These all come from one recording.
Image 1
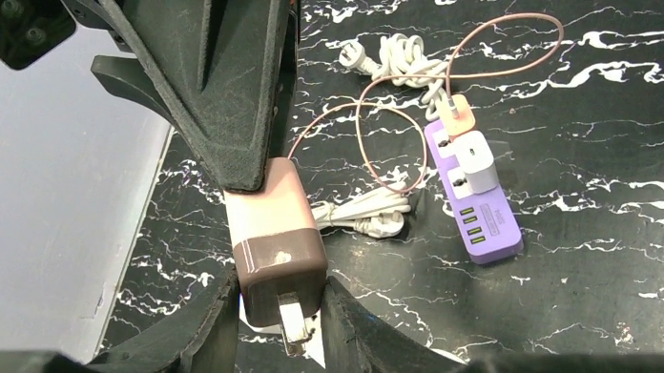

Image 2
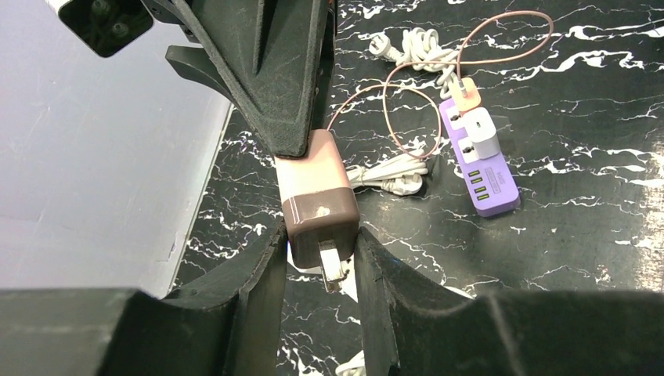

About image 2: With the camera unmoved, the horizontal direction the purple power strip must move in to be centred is left.
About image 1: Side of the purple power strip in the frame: right.
